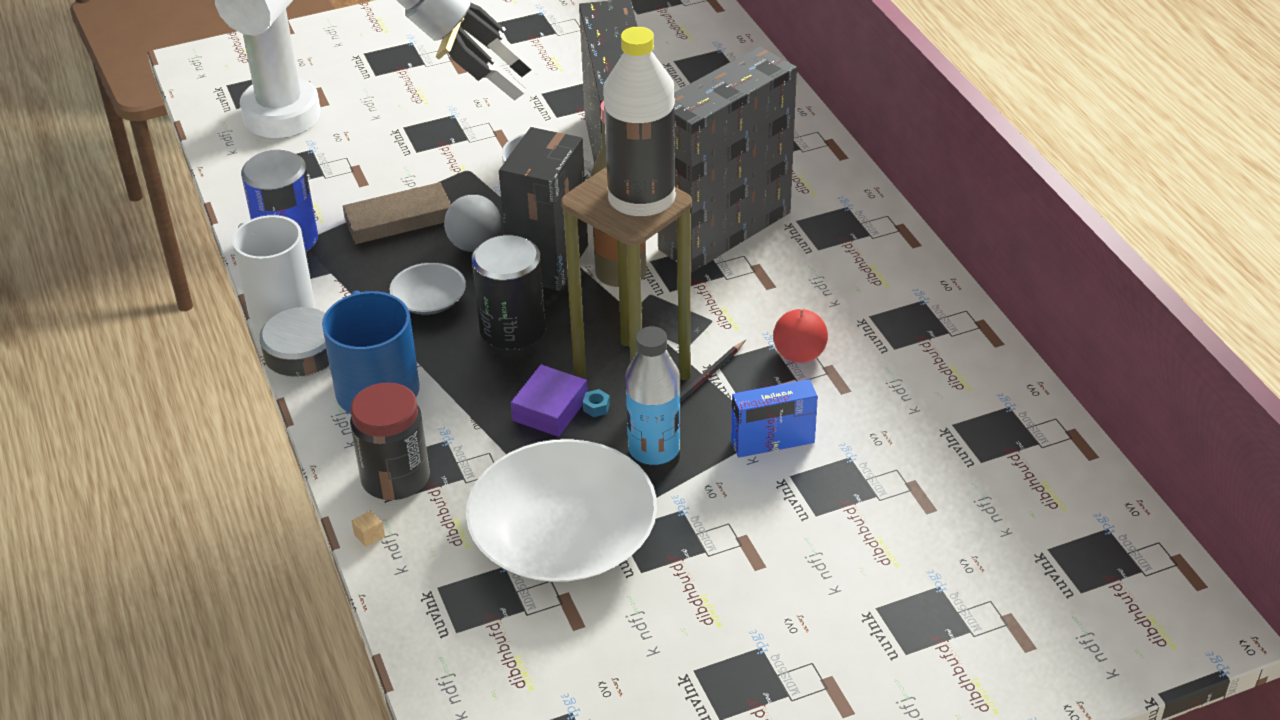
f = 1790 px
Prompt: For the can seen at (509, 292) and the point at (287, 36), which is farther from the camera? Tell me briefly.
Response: The point at (287, 36), I'd say.

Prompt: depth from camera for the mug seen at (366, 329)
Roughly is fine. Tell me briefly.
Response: The camera is 1.9 metres from the mug seen at (366, 329).

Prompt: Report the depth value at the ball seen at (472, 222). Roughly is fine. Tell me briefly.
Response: It's about 2.1 metres away.

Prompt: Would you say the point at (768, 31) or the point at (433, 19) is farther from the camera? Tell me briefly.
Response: The point at (768, 31) is more distant.

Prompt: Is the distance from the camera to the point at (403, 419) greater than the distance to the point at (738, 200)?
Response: No.

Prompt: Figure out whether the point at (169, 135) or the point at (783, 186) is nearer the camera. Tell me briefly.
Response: The point at (783, 186) is closest.

